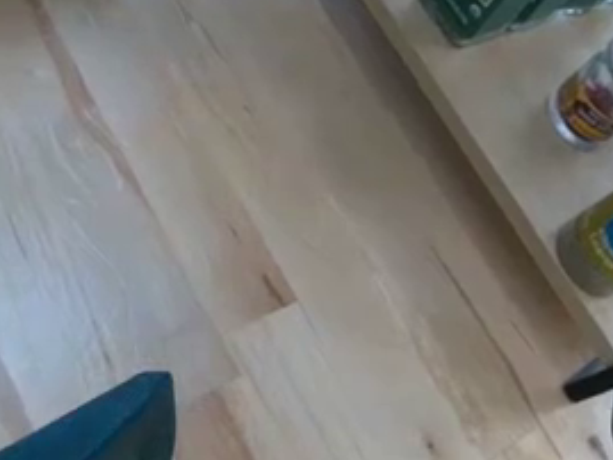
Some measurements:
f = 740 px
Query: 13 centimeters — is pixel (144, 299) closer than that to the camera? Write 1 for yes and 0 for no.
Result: 0
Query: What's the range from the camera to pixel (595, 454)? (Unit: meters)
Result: Its depth is about 0.379 meters.
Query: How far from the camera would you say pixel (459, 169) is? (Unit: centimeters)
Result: Approximately 43.1 centimeters.
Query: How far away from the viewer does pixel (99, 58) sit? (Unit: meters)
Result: Its depth is about 0.374 meters.
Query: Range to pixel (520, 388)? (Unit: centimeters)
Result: The depth is 37.9 centimeters.
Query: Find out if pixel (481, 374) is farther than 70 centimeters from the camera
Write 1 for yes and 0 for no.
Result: 0
